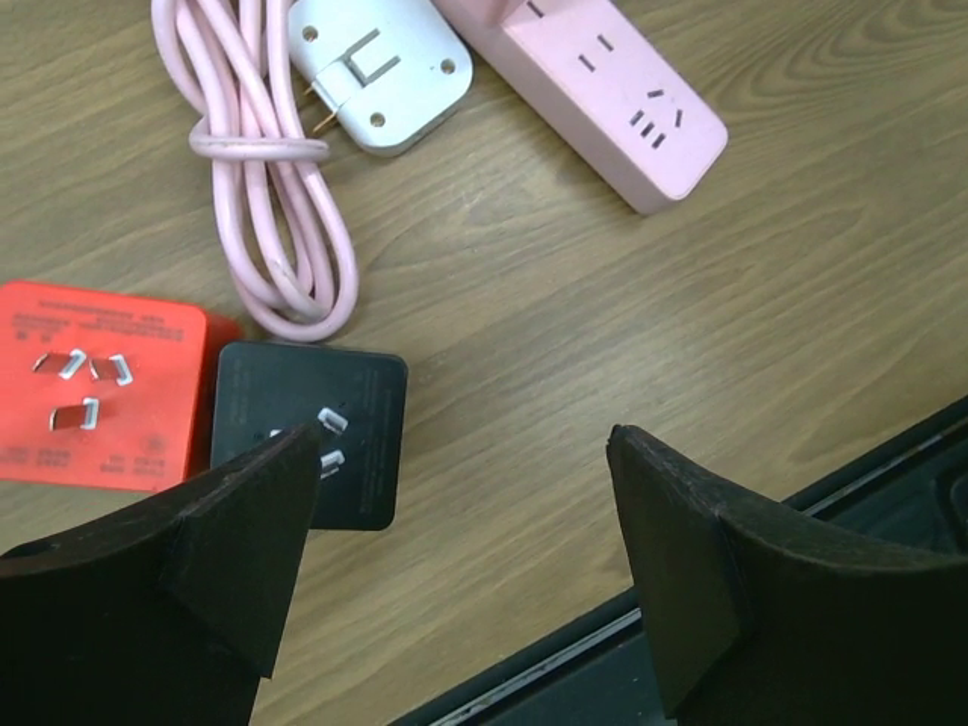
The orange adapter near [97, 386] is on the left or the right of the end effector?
left

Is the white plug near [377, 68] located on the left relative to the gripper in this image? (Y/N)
Y

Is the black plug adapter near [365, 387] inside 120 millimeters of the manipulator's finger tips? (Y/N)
Y

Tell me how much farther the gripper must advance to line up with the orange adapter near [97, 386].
1.0 inches

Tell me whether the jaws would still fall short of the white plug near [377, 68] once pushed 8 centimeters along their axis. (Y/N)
Y

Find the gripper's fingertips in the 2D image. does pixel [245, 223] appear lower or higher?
higher

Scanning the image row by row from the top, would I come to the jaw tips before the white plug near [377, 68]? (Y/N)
N

